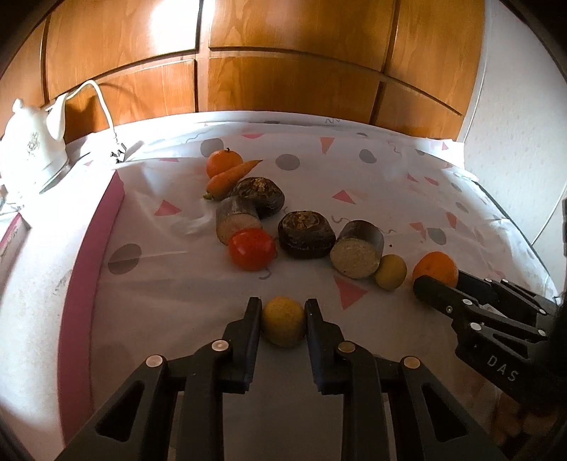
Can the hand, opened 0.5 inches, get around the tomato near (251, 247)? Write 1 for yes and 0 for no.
0

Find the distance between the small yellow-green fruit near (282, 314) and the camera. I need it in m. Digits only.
0.103

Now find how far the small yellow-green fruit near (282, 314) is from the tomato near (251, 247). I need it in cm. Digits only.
4.9

